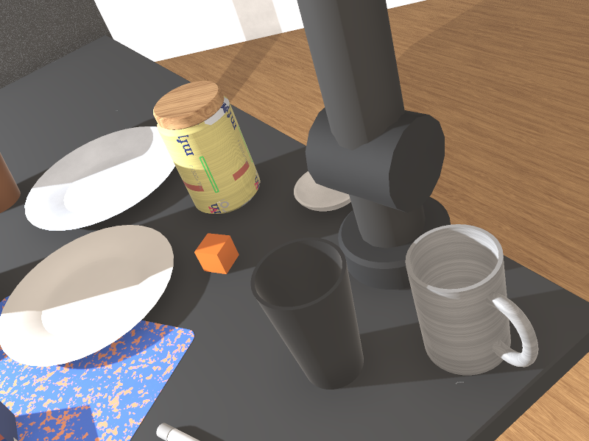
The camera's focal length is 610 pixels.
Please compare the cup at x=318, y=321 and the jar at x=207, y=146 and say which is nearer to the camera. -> The cup is in front.
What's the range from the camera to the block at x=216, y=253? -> Its depth is about 61.7 centimetres.
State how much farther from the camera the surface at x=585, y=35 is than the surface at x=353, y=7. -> 199.1 centimetres, approximately.
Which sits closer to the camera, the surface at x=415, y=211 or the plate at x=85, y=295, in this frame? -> The surface at x=415, y=211 is closer to the camera.
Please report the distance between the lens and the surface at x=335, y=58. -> Estimated at 43.3 centimetres.
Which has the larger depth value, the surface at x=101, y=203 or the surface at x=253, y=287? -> I think the surface at x=101, y=203.
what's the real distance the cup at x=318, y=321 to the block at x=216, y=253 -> Roughly 21.6 centimetres.
